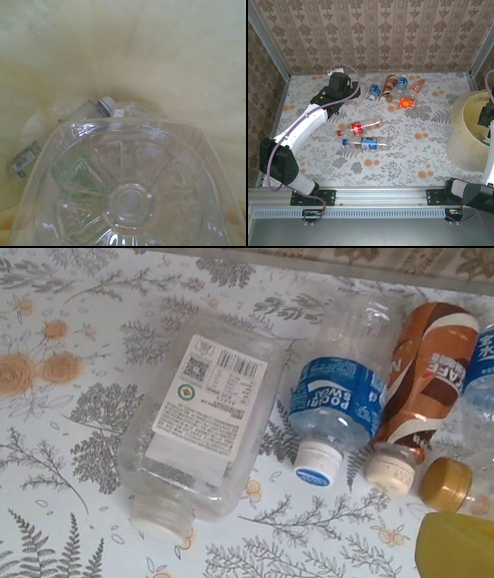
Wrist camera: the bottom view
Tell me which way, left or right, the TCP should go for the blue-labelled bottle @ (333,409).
right
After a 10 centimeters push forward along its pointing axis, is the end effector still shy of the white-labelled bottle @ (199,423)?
yes
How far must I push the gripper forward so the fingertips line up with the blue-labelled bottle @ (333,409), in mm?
202
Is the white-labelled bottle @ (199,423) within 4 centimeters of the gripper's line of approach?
no
